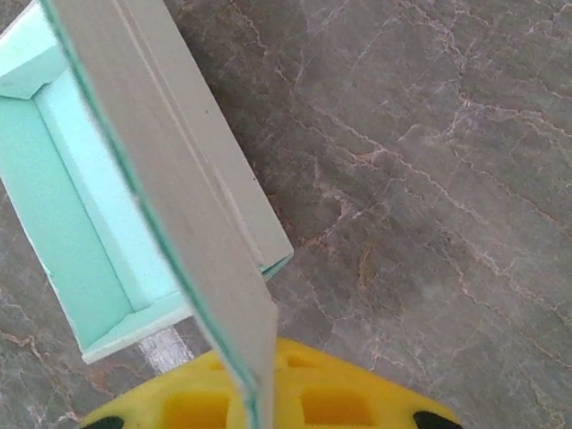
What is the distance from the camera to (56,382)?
0.262 meters

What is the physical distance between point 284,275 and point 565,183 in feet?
0.441

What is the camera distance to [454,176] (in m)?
0.220

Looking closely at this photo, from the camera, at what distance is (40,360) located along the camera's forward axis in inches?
10.36

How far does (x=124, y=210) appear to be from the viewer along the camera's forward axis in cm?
23.9

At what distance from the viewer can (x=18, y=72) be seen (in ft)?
0.715

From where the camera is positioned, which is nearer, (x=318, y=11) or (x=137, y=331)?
(x=137, y=331)

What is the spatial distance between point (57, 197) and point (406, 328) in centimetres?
18.7

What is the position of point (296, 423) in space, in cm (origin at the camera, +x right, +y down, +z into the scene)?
(0.1, 2.8, 6.5)

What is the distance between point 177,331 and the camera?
0.814ft

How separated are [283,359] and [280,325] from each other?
0.155 metres

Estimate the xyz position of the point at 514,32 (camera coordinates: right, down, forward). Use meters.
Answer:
(0.104, -0.083, 0.211)

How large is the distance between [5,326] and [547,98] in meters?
0.309

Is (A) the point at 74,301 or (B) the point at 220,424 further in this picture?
(A) the point at 74,301

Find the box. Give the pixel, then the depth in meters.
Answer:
(66, 177), 0.244 meters

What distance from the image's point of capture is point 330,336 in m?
0.234

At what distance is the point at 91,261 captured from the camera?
0.237 meters

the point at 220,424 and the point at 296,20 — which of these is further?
the point at 296,20
